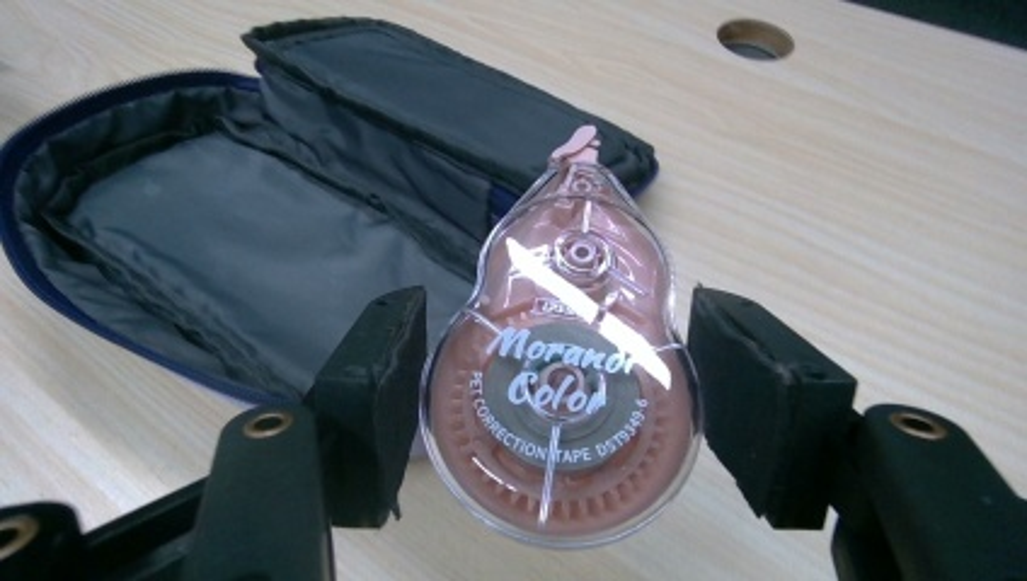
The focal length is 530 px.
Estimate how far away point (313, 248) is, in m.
0.241
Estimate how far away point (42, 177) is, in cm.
22.7
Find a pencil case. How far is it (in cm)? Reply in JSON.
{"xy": [226, 199], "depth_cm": 25.7}
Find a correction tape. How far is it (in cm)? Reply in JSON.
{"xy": [560, 422], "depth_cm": 7.6}
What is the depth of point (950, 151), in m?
0.287
